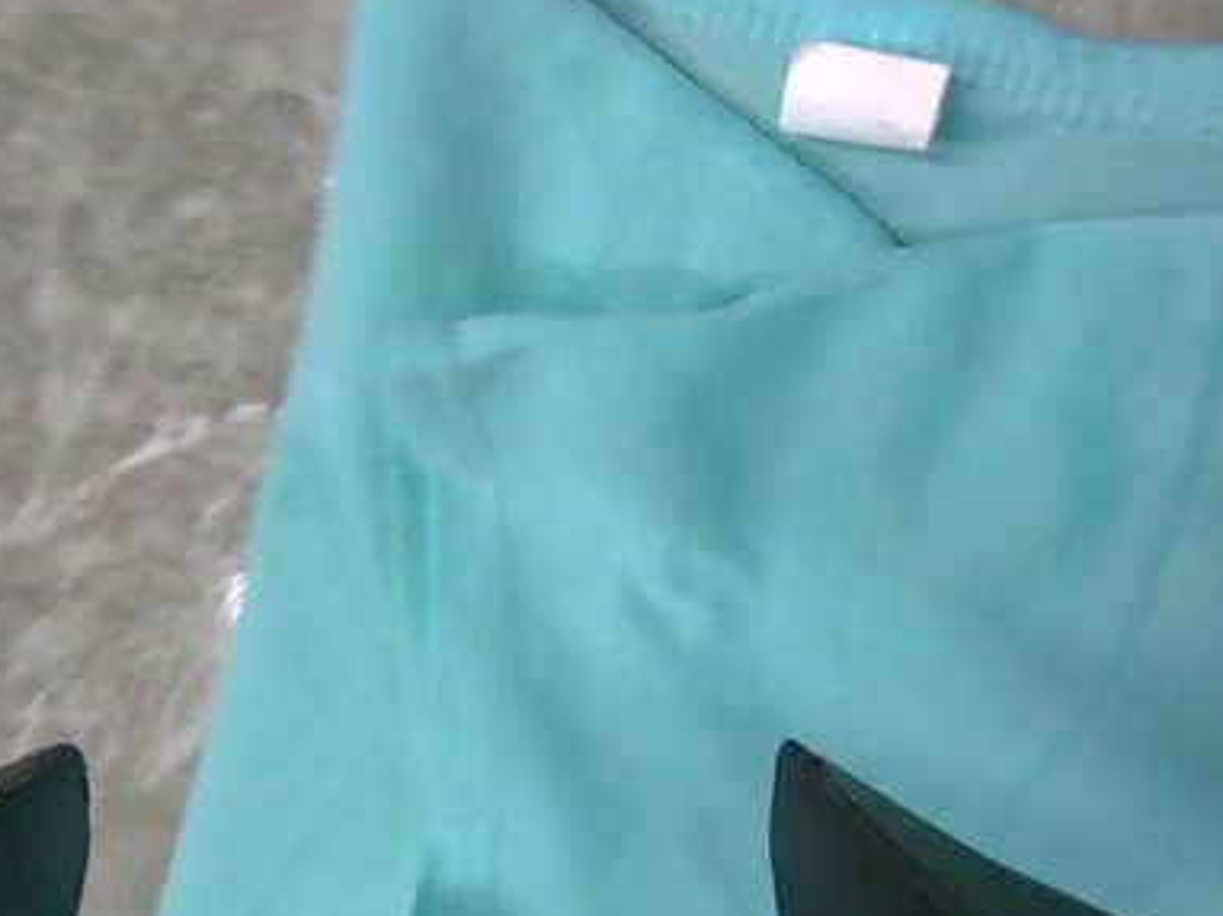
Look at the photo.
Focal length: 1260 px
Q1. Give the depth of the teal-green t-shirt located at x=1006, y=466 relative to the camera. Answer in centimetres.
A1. Approx. 21.0 centimetres.

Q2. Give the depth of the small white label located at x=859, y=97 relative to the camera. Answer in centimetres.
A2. Approx. 20.2 centimetres.

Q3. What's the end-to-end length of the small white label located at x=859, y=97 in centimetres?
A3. Approx. 2.5 centimetres.

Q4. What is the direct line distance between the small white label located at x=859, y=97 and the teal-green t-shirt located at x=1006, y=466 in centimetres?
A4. Approx. 6.5 centimetres.

